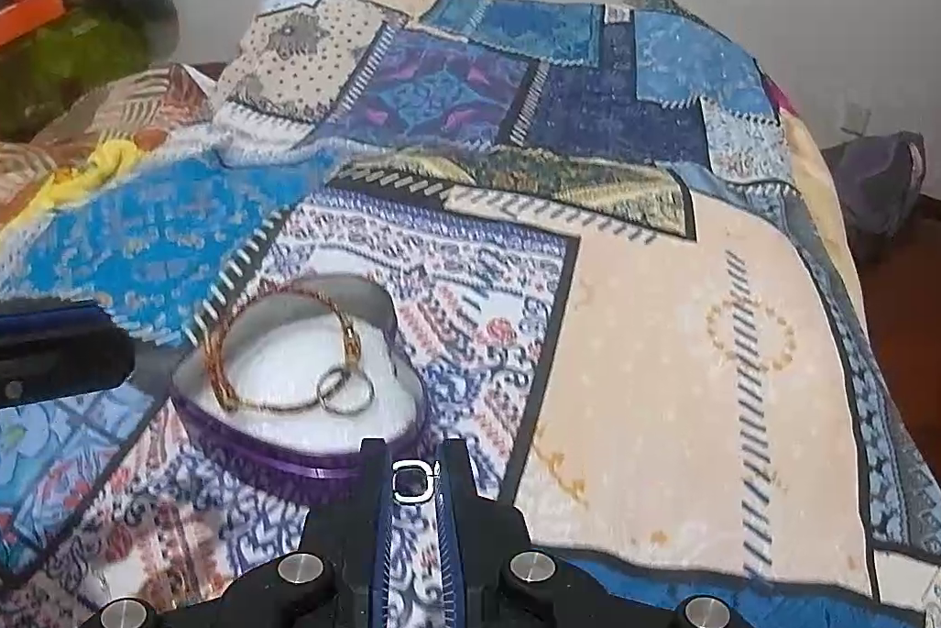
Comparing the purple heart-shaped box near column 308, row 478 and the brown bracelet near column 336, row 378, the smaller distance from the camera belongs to the purple heart-shaped box.
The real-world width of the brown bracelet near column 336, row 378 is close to 6 cm.
